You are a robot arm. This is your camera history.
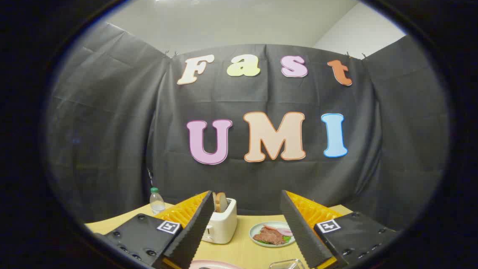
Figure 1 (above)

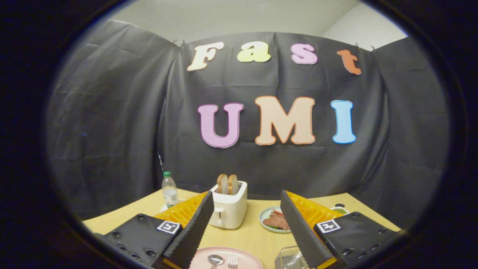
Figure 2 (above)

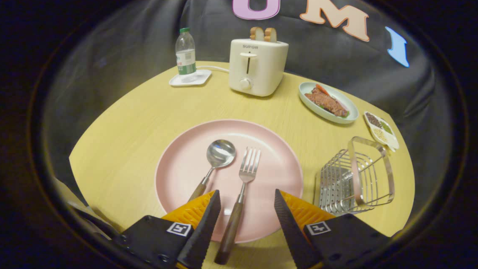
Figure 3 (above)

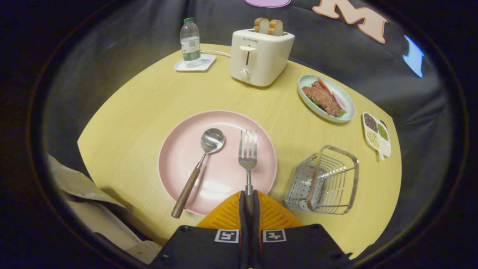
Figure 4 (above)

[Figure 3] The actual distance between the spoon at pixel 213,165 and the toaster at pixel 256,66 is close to 260 mm.
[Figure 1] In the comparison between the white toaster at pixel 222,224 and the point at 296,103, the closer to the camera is the white toaster at pixel 222,224.
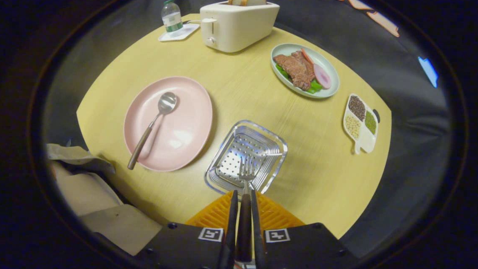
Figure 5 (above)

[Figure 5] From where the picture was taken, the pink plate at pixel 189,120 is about 272 mm away.
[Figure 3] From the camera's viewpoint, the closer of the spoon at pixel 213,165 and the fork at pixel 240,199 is the fork.
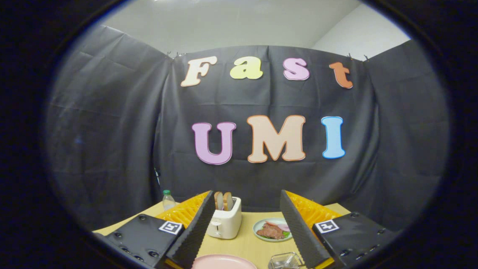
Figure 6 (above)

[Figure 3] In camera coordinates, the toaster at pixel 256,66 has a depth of 283 mm.
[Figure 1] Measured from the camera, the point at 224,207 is 466 mm away.
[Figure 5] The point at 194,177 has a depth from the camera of 260 mm.
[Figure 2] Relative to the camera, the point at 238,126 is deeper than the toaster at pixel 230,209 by 395 mm.
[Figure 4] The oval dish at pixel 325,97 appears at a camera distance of 300 mm.
